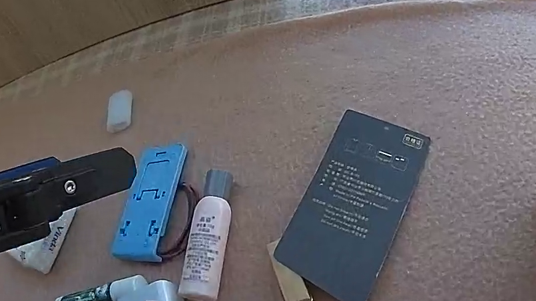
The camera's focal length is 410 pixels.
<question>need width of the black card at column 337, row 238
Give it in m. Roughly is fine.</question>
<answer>0.05</answer>
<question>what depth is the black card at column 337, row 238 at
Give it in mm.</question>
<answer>192</answer>
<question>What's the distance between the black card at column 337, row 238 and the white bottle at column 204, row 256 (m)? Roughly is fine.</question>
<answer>0.07</answer>
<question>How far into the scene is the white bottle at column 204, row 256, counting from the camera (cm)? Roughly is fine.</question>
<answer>20</answer>
